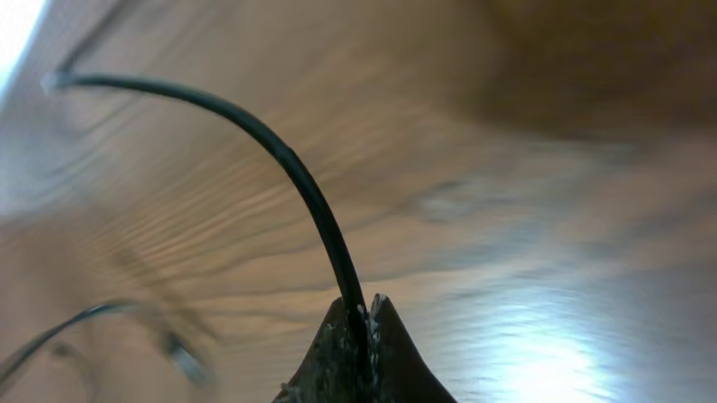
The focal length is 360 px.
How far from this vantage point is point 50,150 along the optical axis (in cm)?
39.2

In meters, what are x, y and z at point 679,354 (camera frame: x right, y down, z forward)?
(0.114, 0.054, 0.127)

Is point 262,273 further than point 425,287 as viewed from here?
Yes

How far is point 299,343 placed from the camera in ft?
0.759

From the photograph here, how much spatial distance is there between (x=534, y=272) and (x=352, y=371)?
0.364 feet

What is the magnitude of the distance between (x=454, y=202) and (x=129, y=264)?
0.318m

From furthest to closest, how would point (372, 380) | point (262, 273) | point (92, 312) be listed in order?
1. point (92, 312)
2. point (262, 273)
3. point (372, 380)

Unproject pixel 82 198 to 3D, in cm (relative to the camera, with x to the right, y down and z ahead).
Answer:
(-28.1, -0.1, 37.0)

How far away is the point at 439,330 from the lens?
17.6cm

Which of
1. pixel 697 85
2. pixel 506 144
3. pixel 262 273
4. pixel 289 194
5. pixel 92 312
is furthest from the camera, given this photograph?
pixel 92 312

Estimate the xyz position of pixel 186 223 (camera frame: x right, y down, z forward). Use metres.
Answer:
(-0.129, 0.018, 0.277)

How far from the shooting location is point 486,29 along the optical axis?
0.142 m

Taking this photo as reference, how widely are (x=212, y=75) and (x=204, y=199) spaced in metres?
0.086

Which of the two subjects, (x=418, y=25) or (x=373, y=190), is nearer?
(x=418, y=25)

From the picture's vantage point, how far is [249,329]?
0.844 feet

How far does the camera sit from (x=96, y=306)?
400mm

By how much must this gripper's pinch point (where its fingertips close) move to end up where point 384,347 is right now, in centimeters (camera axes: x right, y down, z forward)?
(0.6, -0.6, -2.4)

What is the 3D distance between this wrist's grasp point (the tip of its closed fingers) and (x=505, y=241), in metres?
0.087

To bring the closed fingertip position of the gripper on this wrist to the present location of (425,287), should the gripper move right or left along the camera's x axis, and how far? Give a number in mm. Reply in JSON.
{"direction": "right", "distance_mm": 34}

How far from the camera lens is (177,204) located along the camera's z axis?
279mm

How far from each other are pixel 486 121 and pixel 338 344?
0.367 ft

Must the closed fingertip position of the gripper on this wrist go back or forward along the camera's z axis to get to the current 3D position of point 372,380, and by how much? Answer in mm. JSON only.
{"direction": "back", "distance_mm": 33}

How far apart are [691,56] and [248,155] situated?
207 mm

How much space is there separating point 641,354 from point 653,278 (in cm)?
3.0

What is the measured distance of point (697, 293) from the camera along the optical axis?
121 mm

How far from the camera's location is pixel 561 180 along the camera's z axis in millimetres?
137

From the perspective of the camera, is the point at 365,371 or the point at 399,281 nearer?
the point at 365,371
